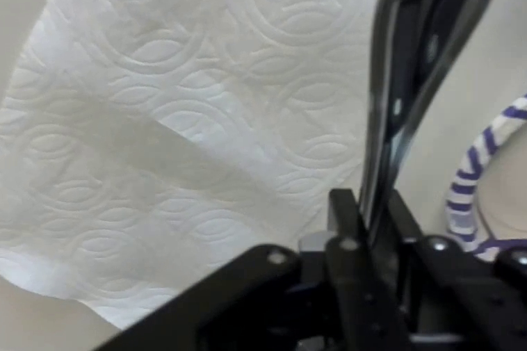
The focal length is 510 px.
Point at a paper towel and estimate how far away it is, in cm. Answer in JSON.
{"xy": [172, 147], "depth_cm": 28.0}
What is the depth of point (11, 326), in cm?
36.2
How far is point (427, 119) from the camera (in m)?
0.275
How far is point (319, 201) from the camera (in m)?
0.303
